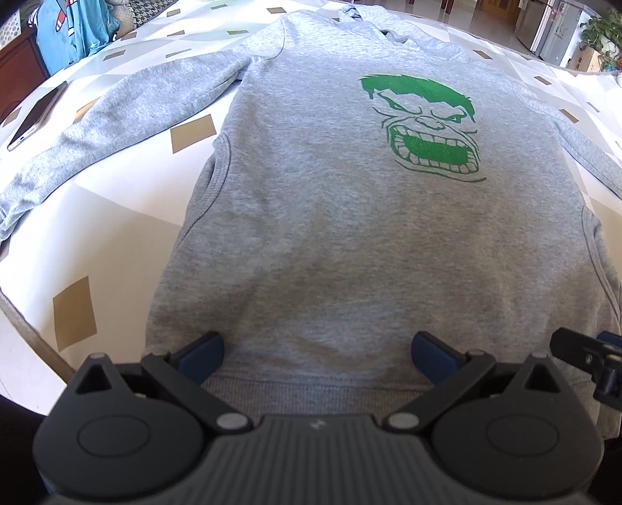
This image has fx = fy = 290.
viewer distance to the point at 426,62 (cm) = 29.2
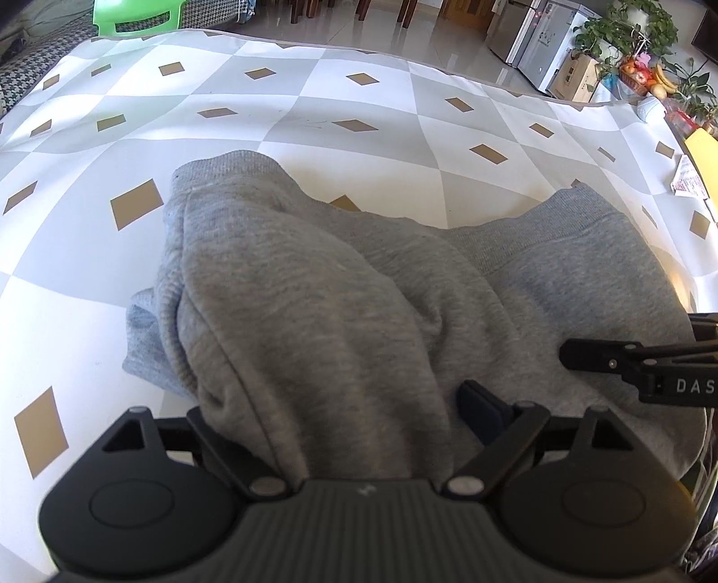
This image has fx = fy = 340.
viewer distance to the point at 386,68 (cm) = 50.3
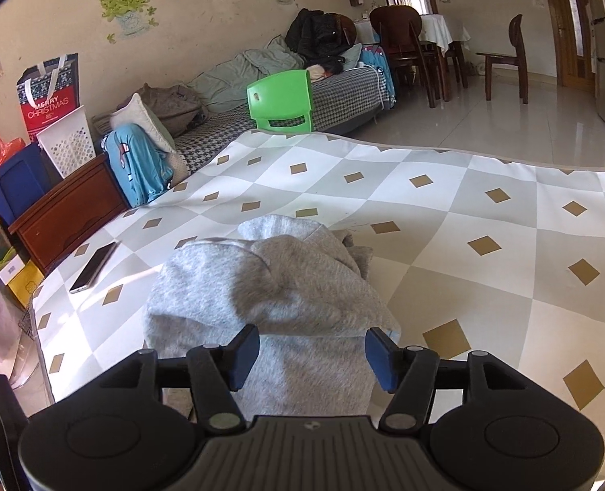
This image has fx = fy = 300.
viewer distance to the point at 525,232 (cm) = 39.3
